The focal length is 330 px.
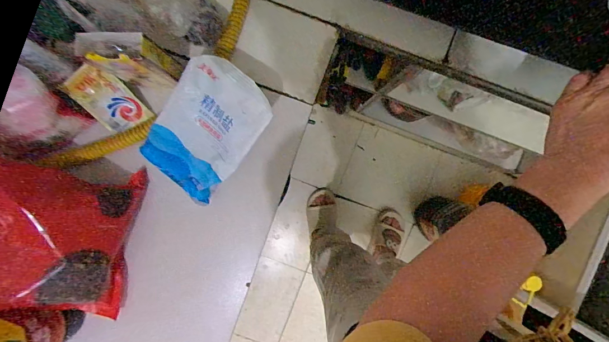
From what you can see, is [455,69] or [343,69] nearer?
[455,69]

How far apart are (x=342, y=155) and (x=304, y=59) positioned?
29.60 inches

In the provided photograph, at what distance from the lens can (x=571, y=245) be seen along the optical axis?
92.8 centimetres

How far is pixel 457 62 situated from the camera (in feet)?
1.364

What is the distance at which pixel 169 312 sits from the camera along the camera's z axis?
23.04 inches

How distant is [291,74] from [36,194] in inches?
13.75

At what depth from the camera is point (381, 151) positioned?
115.8 cm

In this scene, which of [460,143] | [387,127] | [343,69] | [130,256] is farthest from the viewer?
[387,127]

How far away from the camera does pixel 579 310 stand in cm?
84.8

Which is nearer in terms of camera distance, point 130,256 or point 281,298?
point 130,256

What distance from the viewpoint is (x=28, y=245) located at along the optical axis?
1.295 ft

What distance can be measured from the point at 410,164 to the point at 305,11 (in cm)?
86.5

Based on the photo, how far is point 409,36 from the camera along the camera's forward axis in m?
0.415

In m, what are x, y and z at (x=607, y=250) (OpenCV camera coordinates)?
(0.770, 0.201, 0.826)

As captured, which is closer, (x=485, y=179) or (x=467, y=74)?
(x=467, y=74)

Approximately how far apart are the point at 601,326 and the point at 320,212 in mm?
782

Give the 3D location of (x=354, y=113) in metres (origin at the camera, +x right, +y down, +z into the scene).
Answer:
(0.168, -0.197, 1.105)

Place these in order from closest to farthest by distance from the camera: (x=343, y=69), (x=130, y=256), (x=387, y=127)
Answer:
(x=130, y=256)
(x=343, y=69)
(x=387, y=127)

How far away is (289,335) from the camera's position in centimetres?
121.1

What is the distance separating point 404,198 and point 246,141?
92.4 centimetres

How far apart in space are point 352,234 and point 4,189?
0.969m

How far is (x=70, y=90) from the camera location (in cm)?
38.6

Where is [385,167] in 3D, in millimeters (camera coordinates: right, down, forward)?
(292, -11, 1165)
